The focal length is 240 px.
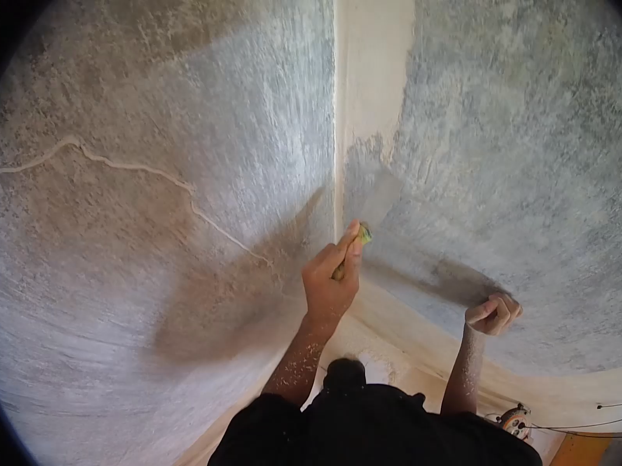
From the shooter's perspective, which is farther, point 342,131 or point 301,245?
point 301,245

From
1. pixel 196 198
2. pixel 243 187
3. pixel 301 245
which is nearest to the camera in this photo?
pixel 196 198

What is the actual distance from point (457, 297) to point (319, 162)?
0.367 meters

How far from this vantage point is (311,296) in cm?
31.3

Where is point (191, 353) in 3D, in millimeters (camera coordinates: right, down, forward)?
(-202, 194, 322)

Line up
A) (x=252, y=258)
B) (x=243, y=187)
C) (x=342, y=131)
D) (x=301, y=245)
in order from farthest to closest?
(x=301, y=245) → (x=252, y=258) → (x=342, y=131) → (x=243, y=187)

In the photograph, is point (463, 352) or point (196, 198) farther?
point (463, 352)

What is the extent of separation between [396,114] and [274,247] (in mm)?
255

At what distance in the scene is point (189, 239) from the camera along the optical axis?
0.694ft

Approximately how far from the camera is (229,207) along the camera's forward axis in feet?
0.777

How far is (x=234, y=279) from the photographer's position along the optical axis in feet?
1.059

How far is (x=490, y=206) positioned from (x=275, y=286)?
38.8 centimetres

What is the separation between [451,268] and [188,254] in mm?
383

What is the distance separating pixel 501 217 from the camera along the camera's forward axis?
0.209m

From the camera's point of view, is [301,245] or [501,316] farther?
[301,245]

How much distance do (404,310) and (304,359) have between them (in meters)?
0.431

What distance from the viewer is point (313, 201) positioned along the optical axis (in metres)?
0.380

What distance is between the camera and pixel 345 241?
0.309 metres

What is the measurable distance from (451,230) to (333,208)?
241mm

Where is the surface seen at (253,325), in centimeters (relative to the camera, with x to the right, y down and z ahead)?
(-12.8, 19.9, 48.1)

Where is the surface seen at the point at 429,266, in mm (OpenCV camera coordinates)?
(214, 59, 394)

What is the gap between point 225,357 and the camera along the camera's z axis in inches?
18.23

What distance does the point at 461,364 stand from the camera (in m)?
0.343
